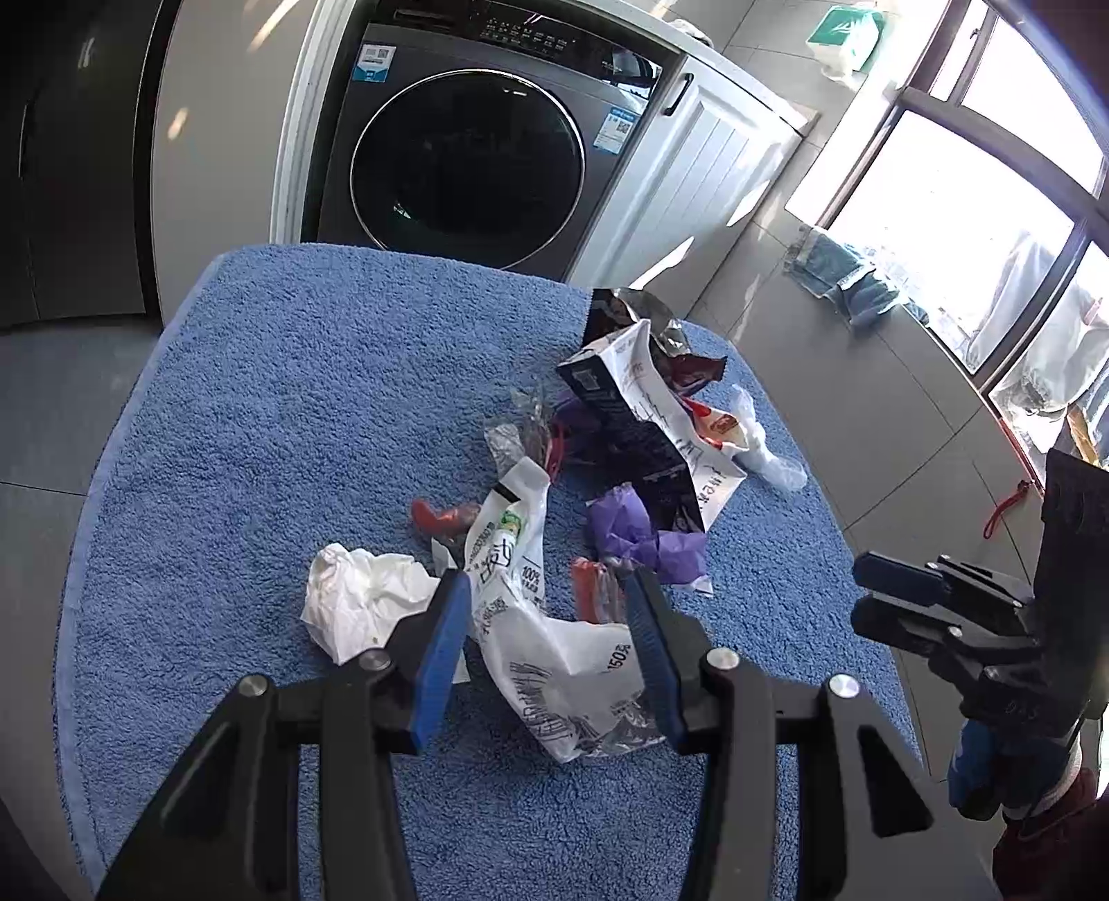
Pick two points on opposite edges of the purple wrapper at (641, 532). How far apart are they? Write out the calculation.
Real size ≈ 6.8 cm
Edges: (587, 511), (705, 557)
Size in the image = √((705 - 587)² + (557 - 511)²) = 127 px
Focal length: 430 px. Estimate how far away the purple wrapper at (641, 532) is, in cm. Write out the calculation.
Depth = focal length × real size / size in the image = 430 × 6.8 / 127 = 23.0 cm
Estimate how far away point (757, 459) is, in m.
0.33
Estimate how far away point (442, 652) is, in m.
0.09
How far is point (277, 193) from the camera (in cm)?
57.9
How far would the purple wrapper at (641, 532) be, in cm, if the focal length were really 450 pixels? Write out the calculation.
Depth = focal length × real size / size in the image = 450 × 6.8 / 127 = 24.1 cm
